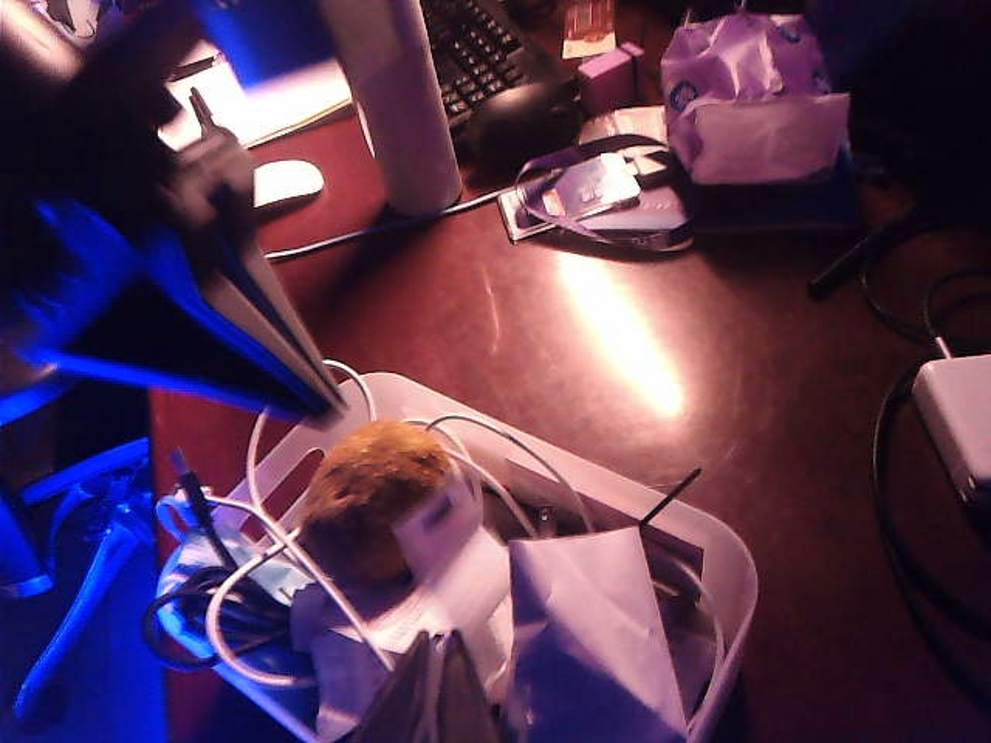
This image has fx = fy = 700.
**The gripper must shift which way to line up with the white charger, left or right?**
right

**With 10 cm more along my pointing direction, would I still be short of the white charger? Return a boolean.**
true

